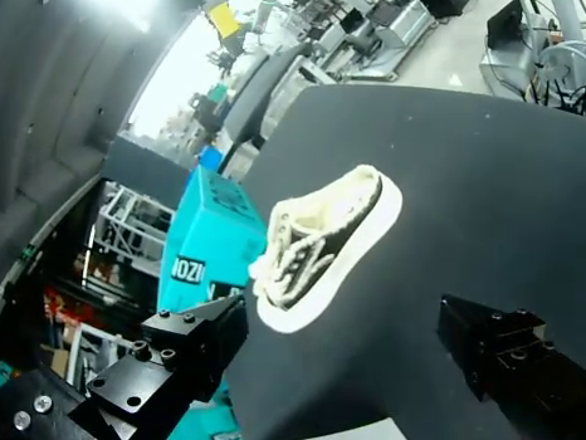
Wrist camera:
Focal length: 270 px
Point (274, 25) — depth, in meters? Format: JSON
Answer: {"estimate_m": 4.228}
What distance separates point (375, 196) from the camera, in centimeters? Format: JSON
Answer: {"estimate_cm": 27.8}
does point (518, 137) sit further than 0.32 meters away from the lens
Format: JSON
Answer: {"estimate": false}
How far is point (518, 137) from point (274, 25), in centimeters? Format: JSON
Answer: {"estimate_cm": 553.3}
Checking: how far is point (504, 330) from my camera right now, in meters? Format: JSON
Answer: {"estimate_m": 0.056}
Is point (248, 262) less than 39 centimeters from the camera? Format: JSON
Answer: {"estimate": false}
